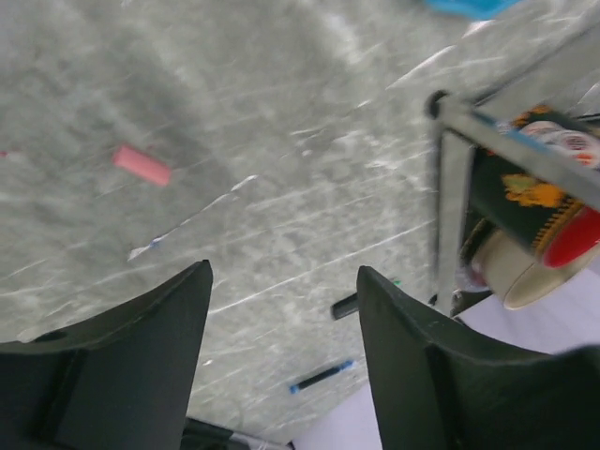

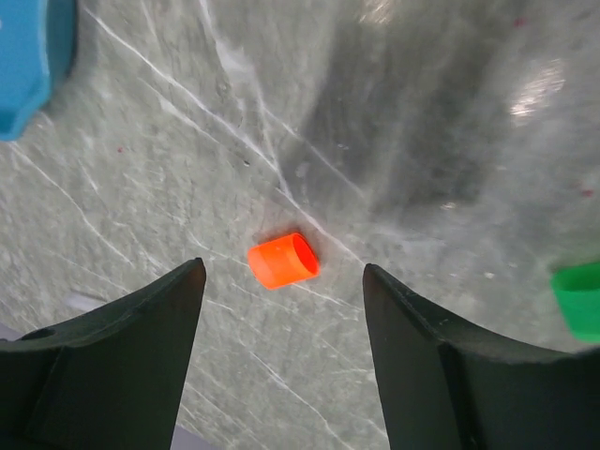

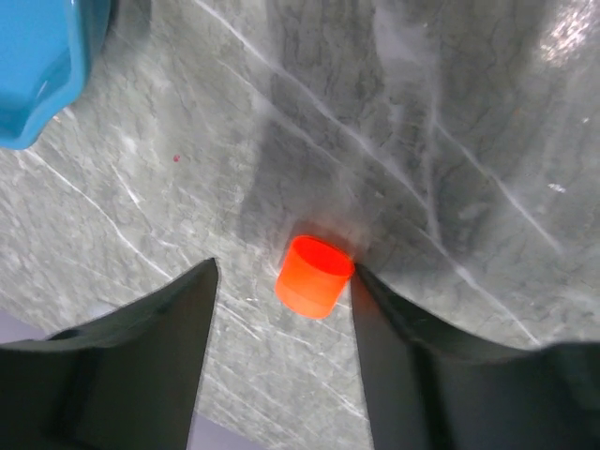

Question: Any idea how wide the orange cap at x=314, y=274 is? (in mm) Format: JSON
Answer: {"answer_mm": 25}

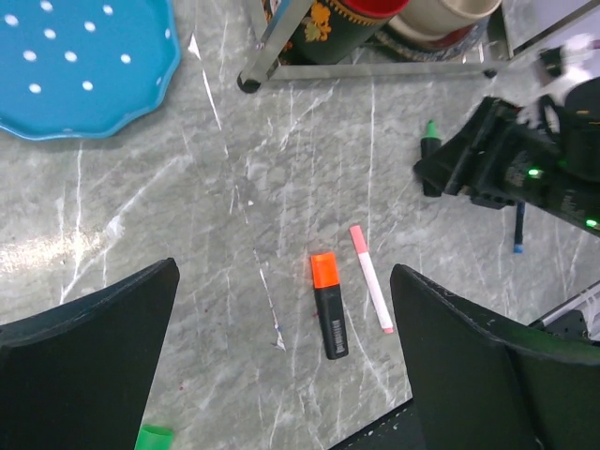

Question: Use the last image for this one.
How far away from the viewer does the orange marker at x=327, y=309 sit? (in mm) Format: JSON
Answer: {"answer_mm": 363}

